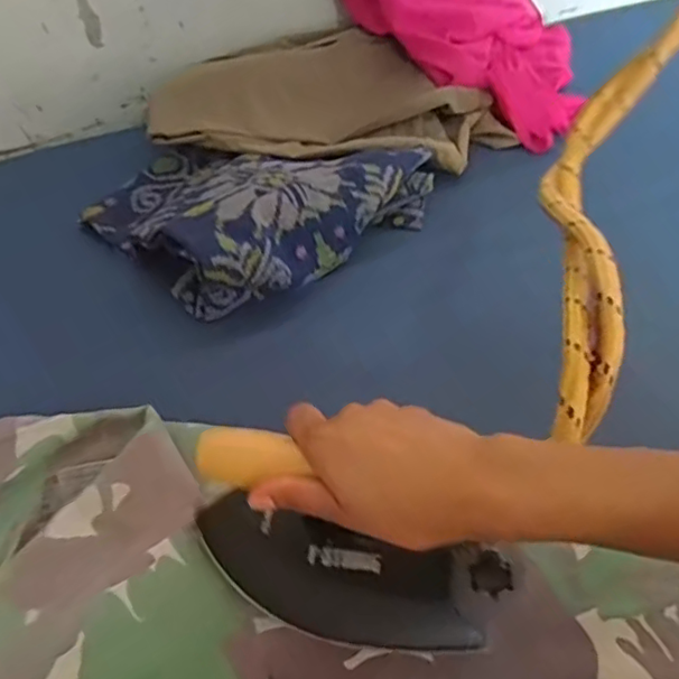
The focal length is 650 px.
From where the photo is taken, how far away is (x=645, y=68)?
50.0 cm

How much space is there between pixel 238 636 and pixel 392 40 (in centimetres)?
64.5

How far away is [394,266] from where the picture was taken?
624 mm

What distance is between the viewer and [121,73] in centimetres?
75.2

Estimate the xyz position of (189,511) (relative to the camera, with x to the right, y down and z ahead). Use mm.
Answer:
(-103, 119, 450)

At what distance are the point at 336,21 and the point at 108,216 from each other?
37.0 centimetres

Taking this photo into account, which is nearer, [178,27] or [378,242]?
[378,242]

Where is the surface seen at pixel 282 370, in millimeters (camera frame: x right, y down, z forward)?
(-57, 31, 652)

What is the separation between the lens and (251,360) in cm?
65.4

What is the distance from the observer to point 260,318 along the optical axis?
2.143 feet

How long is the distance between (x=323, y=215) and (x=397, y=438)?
0.293 m

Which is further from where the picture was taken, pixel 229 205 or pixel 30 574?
pixel 229 205

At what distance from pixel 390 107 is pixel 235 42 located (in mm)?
215

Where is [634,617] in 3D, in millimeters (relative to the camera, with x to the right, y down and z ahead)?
(183, 172, 403)

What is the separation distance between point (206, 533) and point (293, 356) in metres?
0.242

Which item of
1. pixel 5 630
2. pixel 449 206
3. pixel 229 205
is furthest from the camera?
pixel 449 206

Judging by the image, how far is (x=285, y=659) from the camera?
39.8cm

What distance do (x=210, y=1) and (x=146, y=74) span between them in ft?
0.365

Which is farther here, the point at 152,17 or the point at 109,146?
the point at 109,146

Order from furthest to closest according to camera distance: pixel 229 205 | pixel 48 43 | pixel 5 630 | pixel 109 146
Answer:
pixel 109 146 → pixel 48 43 → pixel 229 205 → pixel 5 630

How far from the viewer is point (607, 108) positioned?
513mm

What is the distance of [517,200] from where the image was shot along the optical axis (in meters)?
0.604

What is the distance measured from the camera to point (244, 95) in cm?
69.2
